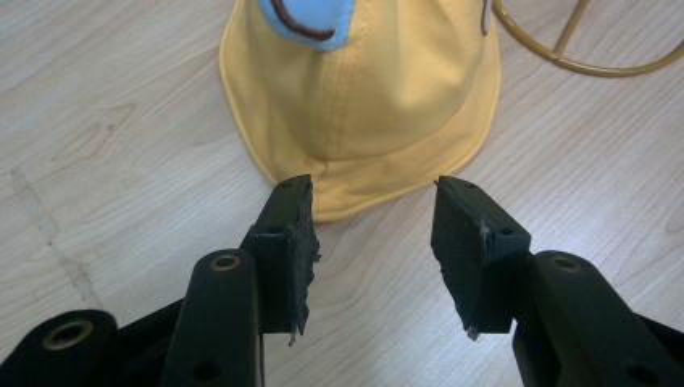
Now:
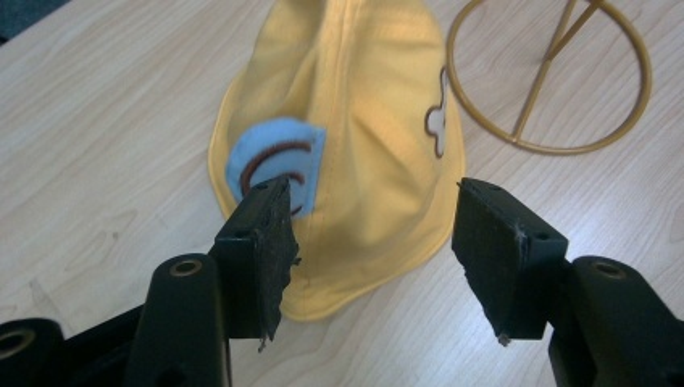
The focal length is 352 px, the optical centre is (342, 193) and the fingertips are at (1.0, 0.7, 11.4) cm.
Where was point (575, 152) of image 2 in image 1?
[622, 74]
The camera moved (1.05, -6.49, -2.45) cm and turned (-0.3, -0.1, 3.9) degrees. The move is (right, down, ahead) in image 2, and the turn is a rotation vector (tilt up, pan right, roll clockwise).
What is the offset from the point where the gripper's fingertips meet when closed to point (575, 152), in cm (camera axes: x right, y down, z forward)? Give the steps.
Same point in image 1: (622, 74)
Lens distortion: small
With the camera's turn undone = (622, 74) rotated by (0.3, 0.1, -3.9) degrees = (615, 53)
Parallax in y = 53 - 152 = -99 px
Pixels from centre = 53 - 193 = -140 px
Depth = (focal length * move down - pixels from centre * move ahead) / parallax = (352 * (-6.49) - (-140) * (-2.45)) / (-99) = (-2284.48 - 343) / (-99) = -2627.48 / (-99) = 26.5 cm
Right of the camera ≈ 17.7 cm
Down from the camera ≈ -3.2 cm
From the fingertips = (right, down, depth) - fingertips = (17.7, -3.2, 26.5) - (1.0, 0.7, 11.4) = (16.7, -3.9, 15.1) cm
Between the fingers? no
